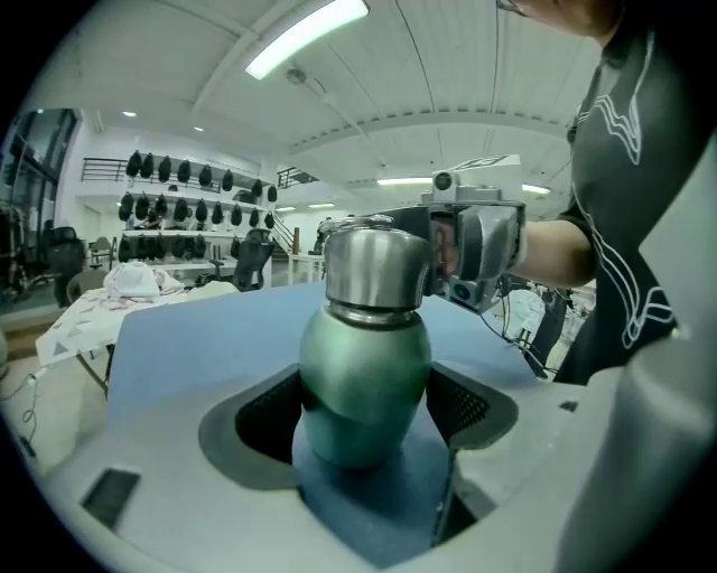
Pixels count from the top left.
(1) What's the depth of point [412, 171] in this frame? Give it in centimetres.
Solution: 323.6 cm
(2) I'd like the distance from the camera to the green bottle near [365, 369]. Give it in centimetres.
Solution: 7.6 cm
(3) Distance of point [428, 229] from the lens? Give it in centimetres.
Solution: 14.1 cm
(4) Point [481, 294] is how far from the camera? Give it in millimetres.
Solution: 135 mm
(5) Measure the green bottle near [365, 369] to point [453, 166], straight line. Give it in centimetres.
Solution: 393.7 cm
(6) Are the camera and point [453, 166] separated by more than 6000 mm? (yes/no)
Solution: no
